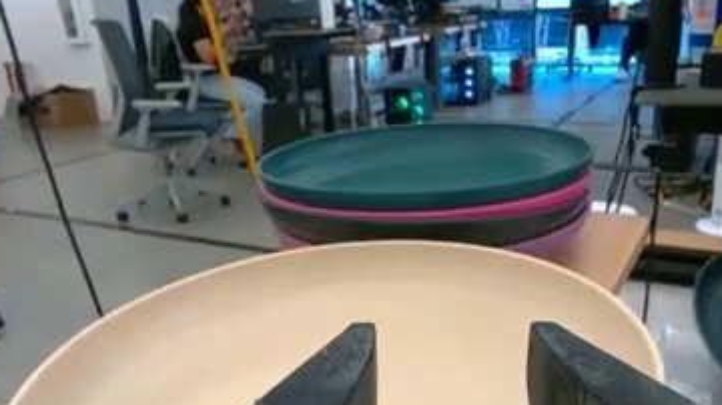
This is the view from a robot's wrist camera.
Is the spot at (640, 281) less than 0.42 meters away from where the picture was taken? Return a boolean.
=> False
Is the spot at (57, 75) less than 10 meters from the camera? Return a boolean.
=> True
Of the two, the spot at (197, 219) and the spot at (444, 3), which is closest to the camera? Answer in a sentence.
=> The closer one is the spot at (197, 219).
Depth estimate for the spot at (217, 215), please. Tell me briefly.
=> Somewhere near 3.83 meters.
is the spot at (688, 375) further away than 0.29 meters from cam
Return a boolean.
=> True
